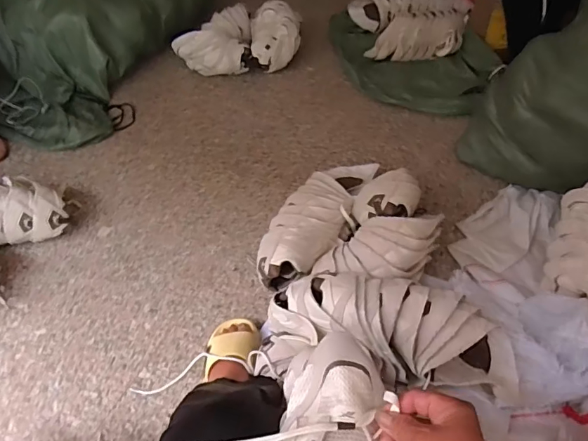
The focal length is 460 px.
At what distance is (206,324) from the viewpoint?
96.9 cm

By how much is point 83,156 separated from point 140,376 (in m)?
0.743

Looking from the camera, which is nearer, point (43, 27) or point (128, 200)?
point (128, 200)

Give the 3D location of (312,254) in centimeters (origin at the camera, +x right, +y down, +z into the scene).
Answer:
(4.0, 7.2, 96.6)

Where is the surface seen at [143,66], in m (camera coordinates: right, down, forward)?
(-0.548, -0.563, 1.667)

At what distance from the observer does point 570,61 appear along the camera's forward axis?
2.837 feet

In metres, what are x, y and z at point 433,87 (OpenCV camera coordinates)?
(0.493, -0.472, 1.606)

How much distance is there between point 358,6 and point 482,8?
0.501m

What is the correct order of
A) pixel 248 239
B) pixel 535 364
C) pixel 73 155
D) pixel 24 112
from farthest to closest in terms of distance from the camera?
pixel 24 112
pixel 73 155
pixel 248 239
pixel 535 364

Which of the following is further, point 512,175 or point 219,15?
point 219,15

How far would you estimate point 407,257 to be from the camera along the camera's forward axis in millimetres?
933

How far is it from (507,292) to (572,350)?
20.8 cm

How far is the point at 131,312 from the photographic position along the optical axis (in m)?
1.002

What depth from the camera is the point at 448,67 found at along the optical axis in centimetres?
160.8

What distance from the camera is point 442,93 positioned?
1595mm

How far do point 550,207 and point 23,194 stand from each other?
4.096 ft

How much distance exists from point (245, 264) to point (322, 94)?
2.366 ft

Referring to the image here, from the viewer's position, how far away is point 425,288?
82.5 centimetres

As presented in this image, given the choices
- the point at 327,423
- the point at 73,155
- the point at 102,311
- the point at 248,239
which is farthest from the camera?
the point at 73,155

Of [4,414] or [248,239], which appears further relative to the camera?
[248,239]

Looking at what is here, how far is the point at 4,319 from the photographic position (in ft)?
3.309

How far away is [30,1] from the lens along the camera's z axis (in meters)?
1.389
